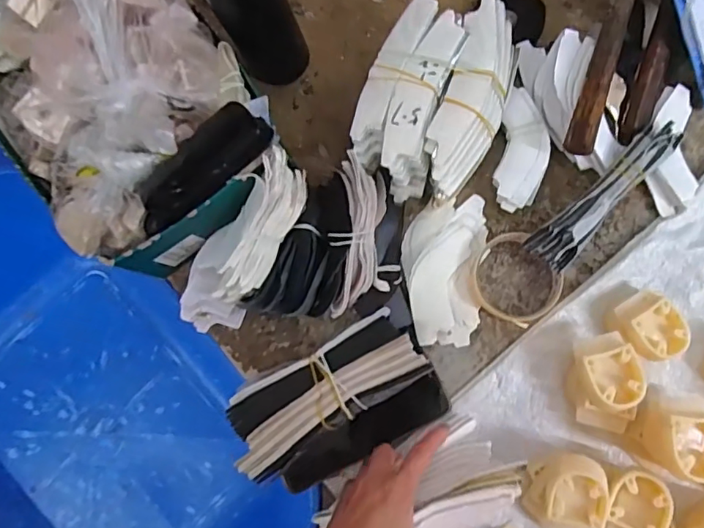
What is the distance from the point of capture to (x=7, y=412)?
81.5 cm

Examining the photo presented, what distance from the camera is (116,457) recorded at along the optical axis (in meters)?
0.79

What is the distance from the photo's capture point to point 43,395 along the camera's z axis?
811mm

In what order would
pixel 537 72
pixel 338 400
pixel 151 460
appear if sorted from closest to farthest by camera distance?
pixel 338 400 < pixel 537 72 < pixel 151 460

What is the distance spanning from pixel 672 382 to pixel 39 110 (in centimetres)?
59.5

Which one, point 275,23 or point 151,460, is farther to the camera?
point 151,460

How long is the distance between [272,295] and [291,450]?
0.421 ft

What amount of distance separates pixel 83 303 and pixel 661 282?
2.510 ft

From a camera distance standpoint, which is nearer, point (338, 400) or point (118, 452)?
point (338, 400)

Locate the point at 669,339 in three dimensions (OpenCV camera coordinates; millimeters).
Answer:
(290, 68, 455)

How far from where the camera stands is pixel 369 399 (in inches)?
18.01

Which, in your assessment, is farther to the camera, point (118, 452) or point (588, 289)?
point (118, 452)

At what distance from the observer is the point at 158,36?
445mm

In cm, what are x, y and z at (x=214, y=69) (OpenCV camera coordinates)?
(-11.3, -16.5, 44.6)

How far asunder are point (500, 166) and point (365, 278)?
0.583 feet

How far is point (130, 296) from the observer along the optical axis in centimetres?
80.5

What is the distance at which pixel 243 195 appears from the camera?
47.8 cm

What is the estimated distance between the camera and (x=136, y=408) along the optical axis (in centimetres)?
79.1

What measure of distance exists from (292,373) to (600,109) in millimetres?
361

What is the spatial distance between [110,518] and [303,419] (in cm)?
47.8

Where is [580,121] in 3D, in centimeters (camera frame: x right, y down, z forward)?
(20.8, -13.0, 44.6)

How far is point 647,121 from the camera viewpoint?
48.4 cm

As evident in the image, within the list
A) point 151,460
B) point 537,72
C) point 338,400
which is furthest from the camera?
point 151,460
